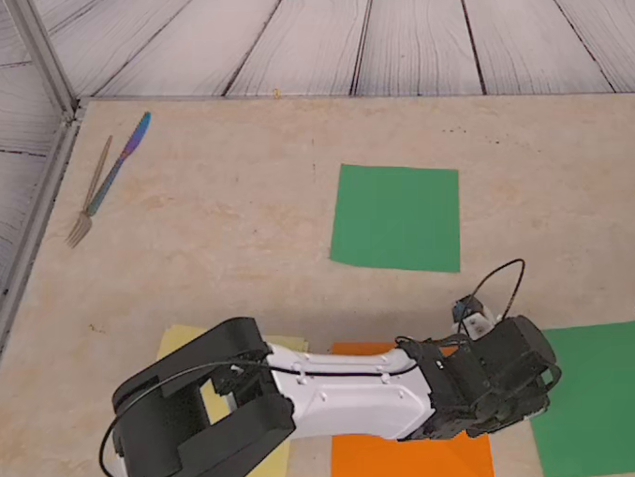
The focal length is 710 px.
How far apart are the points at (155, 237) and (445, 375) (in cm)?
56.1
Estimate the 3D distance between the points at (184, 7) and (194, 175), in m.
0.269
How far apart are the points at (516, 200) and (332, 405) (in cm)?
63.5
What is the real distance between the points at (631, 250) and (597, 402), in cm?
24.5
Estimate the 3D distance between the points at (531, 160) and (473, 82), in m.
0.186
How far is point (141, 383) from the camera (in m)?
0.508
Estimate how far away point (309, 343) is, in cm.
94.6
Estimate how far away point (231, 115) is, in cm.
122.8
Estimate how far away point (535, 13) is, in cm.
114.7
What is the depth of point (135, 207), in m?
1.090
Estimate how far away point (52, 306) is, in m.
0.986
